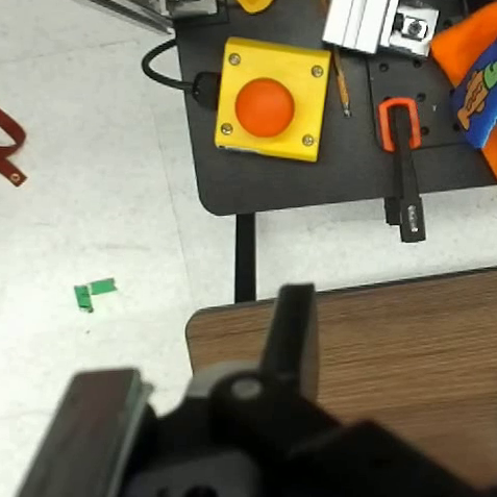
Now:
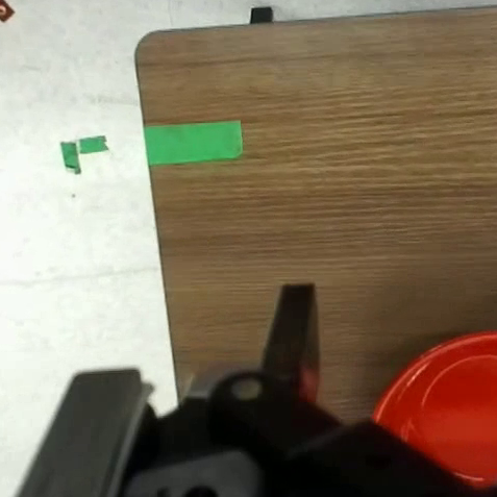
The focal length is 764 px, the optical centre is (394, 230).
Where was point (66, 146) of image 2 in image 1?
[79, 289]
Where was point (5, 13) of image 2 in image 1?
[19, 179]
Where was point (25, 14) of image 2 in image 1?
[37, 178]
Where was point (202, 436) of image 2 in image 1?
on the gripper
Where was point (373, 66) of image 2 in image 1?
[359, 325]
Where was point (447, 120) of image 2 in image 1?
[416, 358]
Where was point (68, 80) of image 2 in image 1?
[77, 233]
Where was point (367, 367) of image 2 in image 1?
out of view
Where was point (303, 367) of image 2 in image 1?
on the gripper
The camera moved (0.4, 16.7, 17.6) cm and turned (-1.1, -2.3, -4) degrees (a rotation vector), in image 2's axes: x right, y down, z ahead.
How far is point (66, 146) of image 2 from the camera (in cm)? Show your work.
Same point in image 1: (79, 289)
Lens distortion: small
Without the rotation = (79, 289) rotated by (1.1, 2.3, 4) degrees = (112, 253)
Parallax in y = 253 - 146 = 107 px
Pixels from centre = 253 - 230 = 23 px
Depth = (focal length * move down - pixels from centre * move ahead) / parallax = (764 * 16.7 - 23 * 17.6) / 107 = (12758.8 - 404.8) / 107 = 12354 / 107 = 115.5 cm
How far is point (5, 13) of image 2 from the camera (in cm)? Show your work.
Same point in image 1: (19, 179)
Lens distortion: small
Without the rotation = (19, 179) rotated by (1.1, 2.3, 4) degrees = (61, 141)
Parallax in y = 141 - 13 = 128 px
Pixels from centre = 141 - 230 = -89 px
Depth = (focal length * move down - pixels from centre * move ahead) / parallax = (764 * 16.7 - (-89) * 17.6) / 128 = (12758.8 - (-1566.4)) / 128 = 14325.2 / 128 = 111.9 cm
